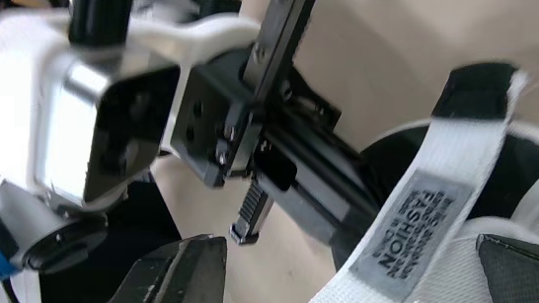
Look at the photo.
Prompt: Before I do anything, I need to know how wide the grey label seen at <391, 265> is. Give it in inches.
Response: 0.6 inches, roughly.

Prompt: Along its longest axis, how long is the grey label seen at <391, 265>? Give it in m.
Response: About 0.035 metres.

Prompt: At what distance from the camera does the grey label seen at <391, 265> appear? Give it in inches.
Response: Around 3.8 inches.

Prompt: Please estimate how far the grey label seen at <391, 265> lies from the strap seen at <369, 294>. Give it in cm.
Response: Straight line: 0.9 centimetres.

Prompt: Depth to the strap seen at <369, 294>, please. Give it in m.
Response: Approximately 0.095 metres.

